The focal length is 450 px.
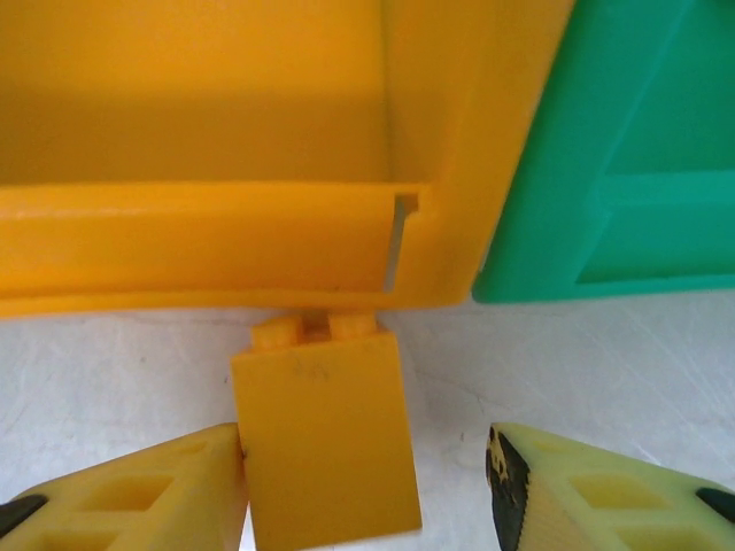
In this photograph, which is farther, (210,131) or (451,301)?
(210,131)

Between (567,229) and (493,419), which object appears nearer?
(567,229)

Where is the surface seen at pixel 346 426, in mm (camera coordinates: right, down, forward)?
(-3, 28, 84)

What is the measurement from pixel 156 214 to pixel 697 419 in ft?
0.465

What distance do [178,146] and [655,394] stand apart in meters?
0.140

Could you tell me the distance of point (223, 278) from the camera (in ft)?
0.255

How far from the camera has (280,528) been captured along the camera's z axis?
0.271 feet

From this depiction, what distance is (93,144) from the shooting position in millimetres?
110

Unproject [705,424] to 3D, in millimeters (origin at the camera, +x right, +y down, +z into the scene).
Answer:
(93, 40, 121)

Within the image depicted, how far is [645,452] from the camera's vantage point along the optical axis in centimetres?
12.0

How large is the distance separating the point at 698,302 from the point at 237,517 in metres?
0.127

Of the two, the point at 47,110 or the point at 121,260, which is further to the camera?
the point at 47,110

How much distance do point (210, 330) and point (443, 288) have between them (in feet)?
0.209

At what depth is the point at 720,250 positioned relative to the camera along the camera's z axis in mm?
81

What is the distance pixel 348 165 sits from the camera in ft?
0.372

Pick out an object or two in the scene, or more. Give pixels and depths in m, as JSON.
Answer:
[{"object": "green bin", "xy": [597, 138], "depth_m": 0.059}, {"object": "orange bin", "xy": [208, 241], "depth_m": 0.072}]

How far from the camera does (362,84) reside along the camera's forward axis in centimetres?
11.3

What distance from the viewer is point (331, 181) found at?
113 mm
